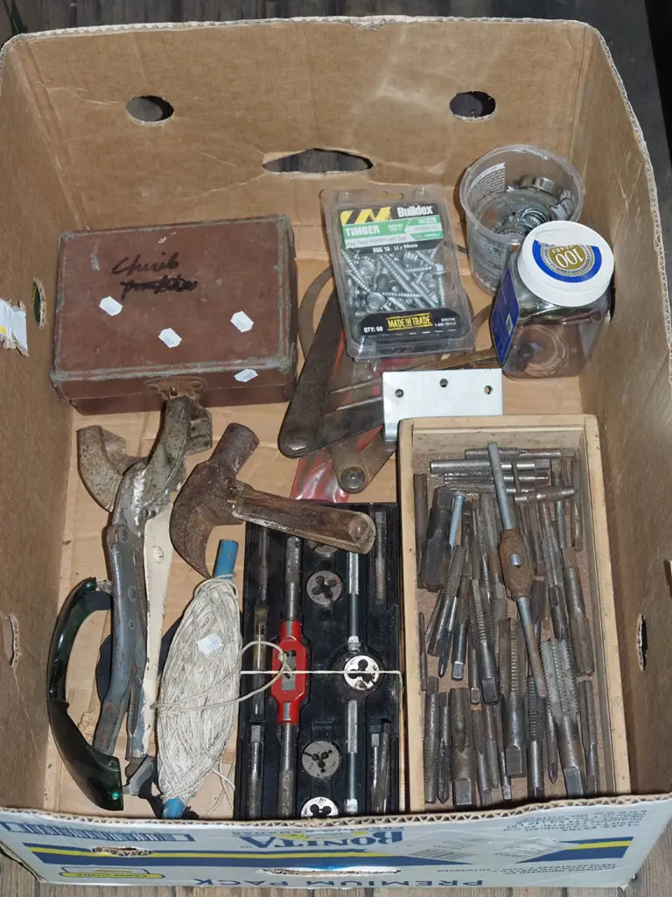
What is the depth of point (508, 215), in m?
1.125
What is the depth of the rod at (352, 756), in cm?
102.7
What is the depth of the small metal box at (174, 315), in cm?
117.2
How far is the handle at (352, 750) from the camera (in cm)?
102.7
